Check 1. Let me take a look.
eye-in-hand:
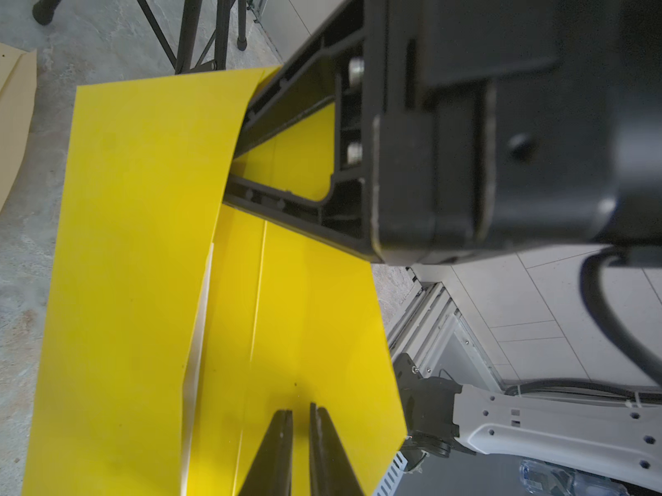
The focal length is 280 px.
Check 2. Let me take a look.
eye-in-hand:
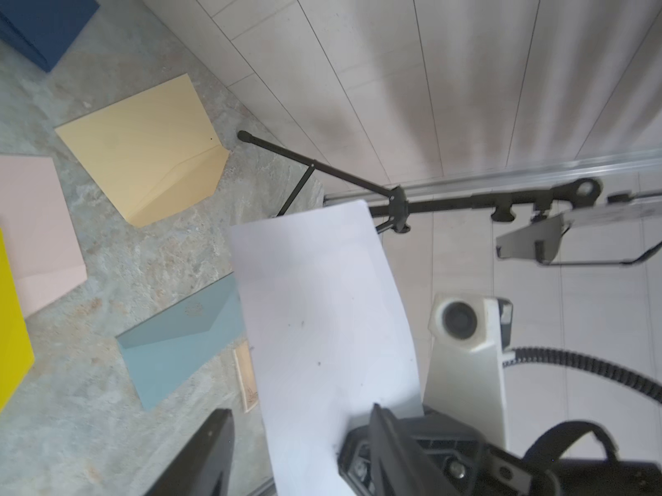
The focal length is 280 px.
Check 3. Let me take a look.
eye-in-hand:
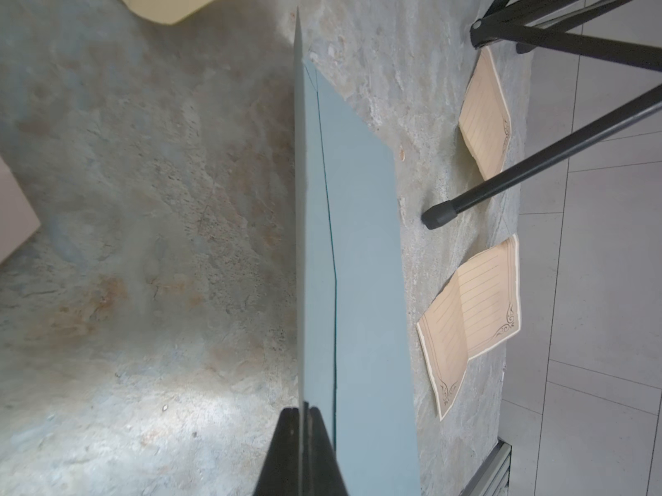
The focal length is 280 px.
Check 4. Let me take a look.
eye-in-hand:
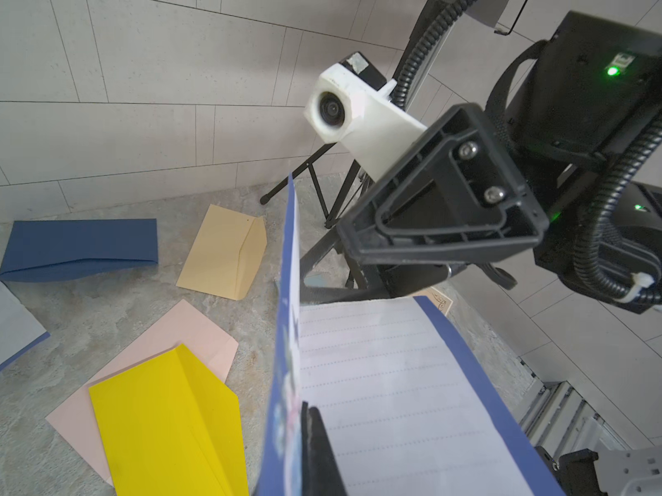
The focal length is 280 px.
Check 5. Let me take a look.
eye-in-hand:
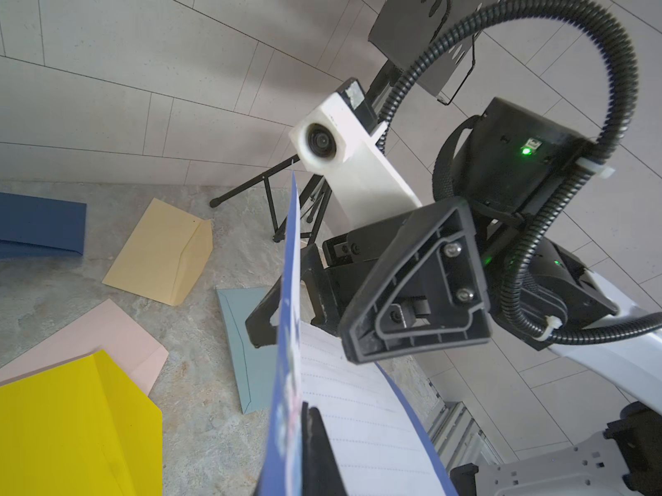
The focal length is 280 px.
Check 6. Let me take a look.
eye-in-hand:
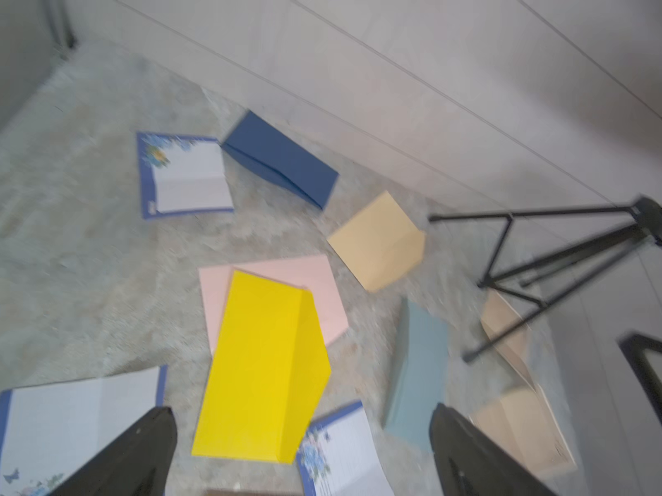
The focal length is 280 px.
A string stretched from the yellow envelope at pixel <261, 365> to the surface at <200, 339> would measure 8.7 cm.
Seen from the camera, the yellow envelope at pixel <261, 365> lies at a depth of 36.6 cm.
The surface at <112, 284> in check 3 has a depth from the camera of 9.9 cm.
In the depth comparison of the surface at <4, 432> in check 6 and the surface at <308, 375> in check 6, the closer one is the surface at <4, 432> in check 6.
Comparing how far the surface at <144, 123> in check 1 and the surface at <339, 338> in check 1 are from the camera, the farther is the surface at <144, 123> in check 1.
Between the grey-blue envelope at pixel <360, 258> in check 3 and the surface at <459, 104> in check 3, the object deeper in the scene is the surface at <459, 104> in check 3.
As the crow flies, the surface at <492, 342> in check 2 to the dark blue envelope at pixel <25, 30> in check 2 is 48.4 cm.
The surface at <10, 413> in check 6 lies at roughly 23.3 cm from the camera.
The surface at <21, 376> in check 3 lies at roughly 8.2 cm from the camera.
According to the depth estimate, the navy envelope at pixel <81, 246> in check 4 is 43.2 cm from the camera.
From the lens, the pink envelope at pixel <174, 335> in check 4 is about 40.8 cm away.
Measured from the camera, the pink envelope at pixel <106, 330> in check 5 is 36.7 cm away.
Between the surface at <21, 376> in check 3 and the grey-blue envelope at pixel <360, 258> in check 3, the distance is 16.9 cm.
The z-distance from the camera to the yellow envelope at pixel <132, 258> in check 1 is 11.3 cm.
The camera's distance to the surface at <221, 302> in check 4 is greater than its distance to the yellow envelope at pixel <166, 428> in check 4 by 14.0 cm.
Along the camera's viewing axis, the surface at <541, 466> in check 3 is 52.0 cm out.
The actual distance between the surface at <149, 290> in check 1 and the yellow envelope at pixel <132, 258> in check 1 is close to 1.7 cm.
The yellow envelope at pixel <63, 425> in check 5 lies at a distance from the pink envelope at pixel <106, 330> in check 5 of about 11.7 cm.
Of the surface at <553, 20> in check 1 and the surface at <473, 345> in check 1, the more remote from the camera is the surface at <473, 345> in check 1.
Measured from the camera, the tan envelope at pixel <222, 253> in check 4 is 53.6 cm away.
